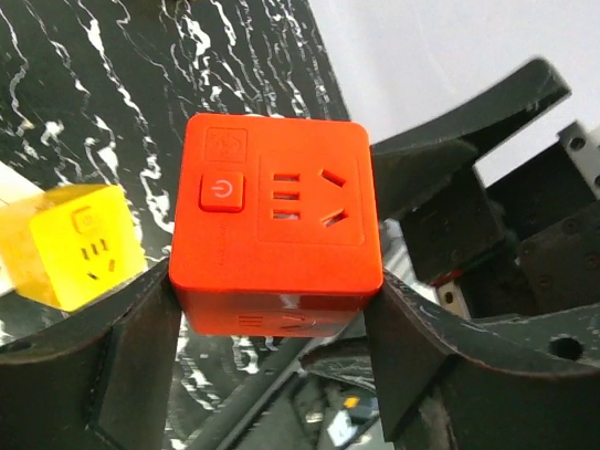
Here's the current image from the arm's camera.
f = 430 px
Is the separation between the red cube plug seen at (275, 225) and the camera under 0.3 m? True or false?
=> True.
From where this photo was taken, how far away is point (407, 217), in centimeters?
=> ~22.7 cm.
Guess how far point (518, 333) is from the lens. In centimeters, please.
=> ~12.8 cm.
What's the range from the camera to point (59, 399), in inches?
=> ~2.3 in.
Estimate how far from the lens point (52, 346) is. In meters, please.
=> ~0.073 m.
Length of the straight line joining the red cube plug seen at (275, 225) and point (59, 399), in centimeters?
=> ~7.2 cm.
